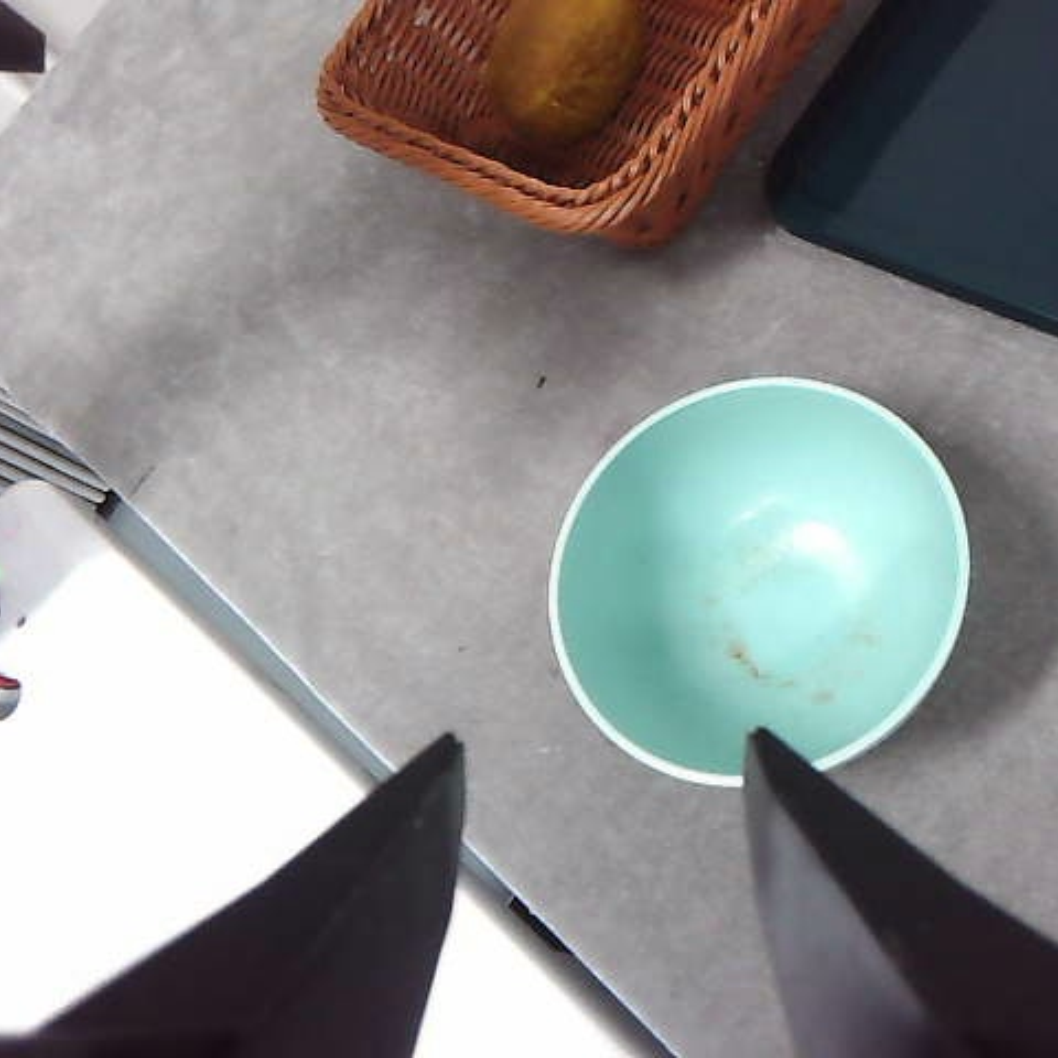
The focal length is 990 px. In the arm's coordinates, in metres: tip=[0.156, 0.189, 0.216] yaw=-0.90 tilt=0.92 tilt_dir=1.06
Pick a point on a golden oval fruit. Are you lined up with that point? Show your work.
Golden oval fruit: pixel (565, 58)
Going straight down, the gripper lands at: (904, 910)
Offset right in the picture: about -0.078 m
Offset up in the picture: about 0.304 m
Picture right, in the arm's axes = (cos(yaw), sin(yaw)) = (cos(-0.90), sin(-0.90)) = (0.622, -0.783)
Picture up, in the arm's axes = (-sin(yaw), cos(yaw)) = (0.783, 0.622)
Move = offset right * picture right + offset up * picture up = -0.078 * (0.622, -0.783) + 0.304 * (0.783, 0.622) = (0.190, 0.250) m
Goal = tip + move = (0.156, 0.189) + (0.190, 0.250) = (0.346, 0.439) m
Distance to move = sqrt(0.190^2 + 0.250^2) = 0.314 m
Lined up (within 0.02 m)? 0.314 >= 0.02, so no
